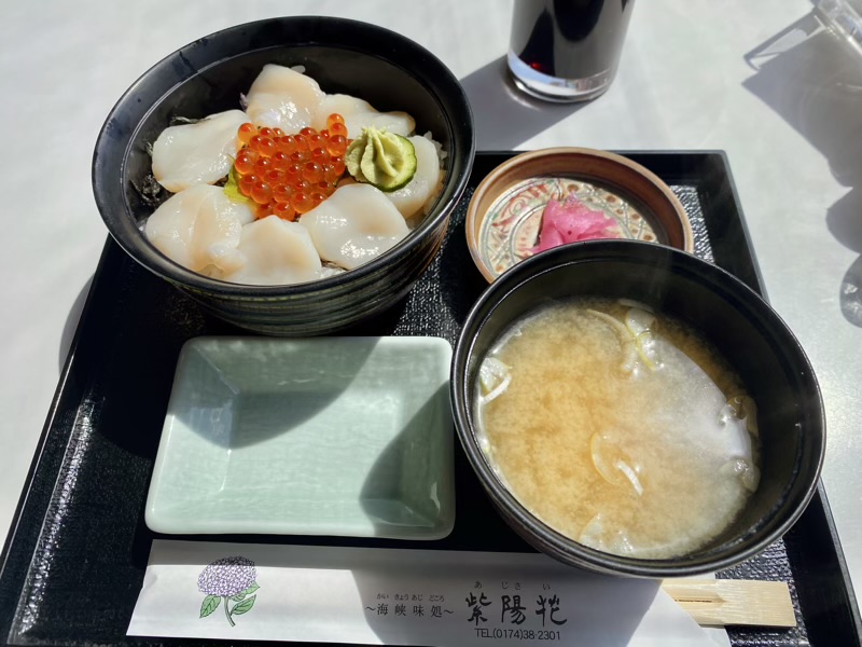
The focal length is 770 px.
Euclidean distance the raw scallop slice at column 355, row 225 to the celadon plate at column 307, row 438: 8.3 cm
Euclidean distance the chopsticks at column 734, row 602 to the cucumber slice at column 381, row 160: 20.4 cm
Euclidean distance the spot at column 405, row 506 to the spot at column 652, row 360: 10.2 cm
Euclidean distance the spot at column 698, row 470 to the spot at column 432, row 319: 12.3 cm
depth at the celadon plate: 29.4 cm
the cucumber slice at column 381, row 160 camera depth: 30.5 cm
distance camera to the spot at column 405, row 506: 27.5 cm
d_depth(the raw scallop slice at column 355, row 225, the chopsticks at column 734, row 602): 4.0 cm
